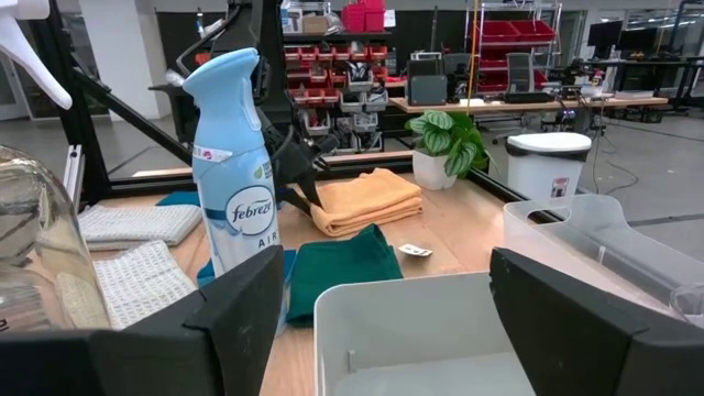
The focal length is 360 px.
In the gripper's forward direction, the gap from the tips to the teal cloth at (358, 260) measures 27.1 centimeters.
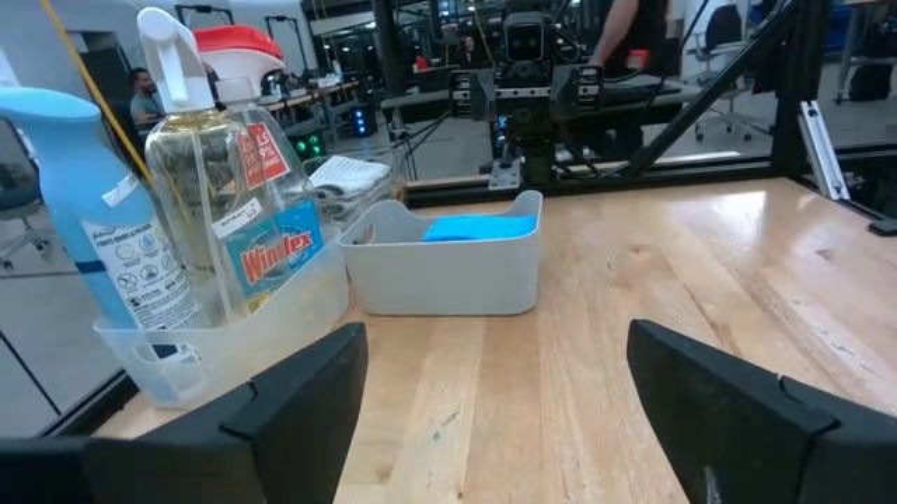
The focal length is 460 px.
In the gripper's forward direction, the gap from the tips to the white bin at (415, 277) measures 29.8 centimeters.
